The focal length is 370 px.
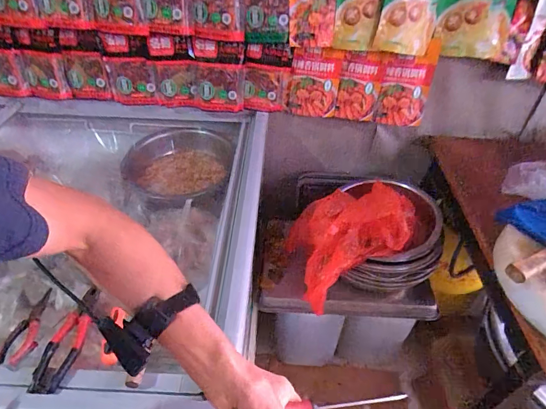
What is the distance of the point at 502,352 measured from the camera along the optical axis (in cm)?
115.7

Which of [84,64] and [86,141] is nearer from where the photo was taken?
[84,64]

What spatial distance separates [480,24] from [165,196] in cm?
95.5

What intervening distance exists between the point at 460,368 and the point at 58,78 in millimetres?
1608

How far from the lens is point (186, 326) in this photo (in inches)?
16.49

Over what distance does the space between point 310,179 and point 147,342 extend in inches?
41.49

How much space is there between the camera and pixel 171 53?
115.5 centimetres

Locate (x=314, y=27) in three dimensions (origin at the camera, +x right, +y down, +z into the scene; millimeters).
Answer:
(117, -502, 1051)

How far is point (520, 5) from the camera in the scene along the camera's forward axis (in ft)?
3.063

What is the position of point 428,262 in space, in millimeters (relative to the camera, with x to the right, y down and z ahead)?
(429, 159, 1026)

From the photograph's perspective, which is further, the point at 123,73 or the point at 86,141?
the point at 86,141

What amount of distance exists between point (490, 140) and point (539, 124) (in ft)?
0.475

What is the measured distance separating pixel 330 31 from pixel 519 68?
54.3 cm

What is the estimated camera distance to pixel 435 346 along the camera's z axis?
50.24 inches

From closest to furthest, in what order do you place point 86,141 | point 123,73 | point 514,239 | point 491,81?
1. point 514,239
2. point 491,81
3. point 123,73
4. point 86,141

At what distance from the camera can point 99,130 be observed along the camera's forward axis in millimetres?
1281

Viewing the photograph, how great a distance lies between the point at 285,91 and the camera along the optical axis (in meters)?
1.203

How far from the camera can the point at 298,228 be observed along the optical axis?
1.230 metres

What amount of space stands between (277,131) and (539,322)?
926mm

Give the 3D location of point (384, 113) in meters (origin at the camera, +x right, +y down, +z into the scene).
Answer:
(0.346, -0.285, 1.154)

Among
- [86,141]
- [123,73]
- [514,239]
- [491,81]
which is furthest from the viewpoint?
[86,141]

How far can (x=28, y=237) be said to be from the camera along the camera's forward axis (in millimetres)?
301

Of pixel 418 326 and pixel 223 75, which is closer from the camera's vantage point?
pixel 223 75
